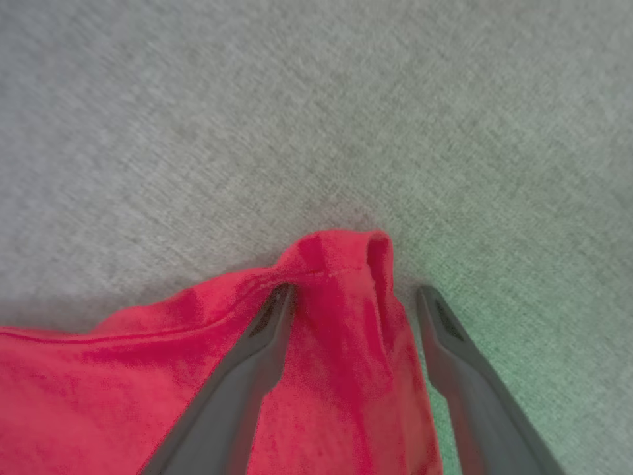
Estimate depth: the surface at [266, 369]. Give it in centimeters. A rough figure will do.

Its depth is about 8 cm.

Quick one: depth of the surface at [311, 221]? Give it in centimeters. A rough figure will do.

9 cm from the camera.

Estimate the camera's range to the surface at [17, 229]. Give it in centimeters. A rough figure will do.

Approximately 10 cm.

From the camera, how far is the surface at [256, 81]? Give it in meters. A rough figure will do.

0.09 m or so.

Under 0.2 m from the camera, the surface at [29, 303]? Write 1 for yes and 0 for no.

1

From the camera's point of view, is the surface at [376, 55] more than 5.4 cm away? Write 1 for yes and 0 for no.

1

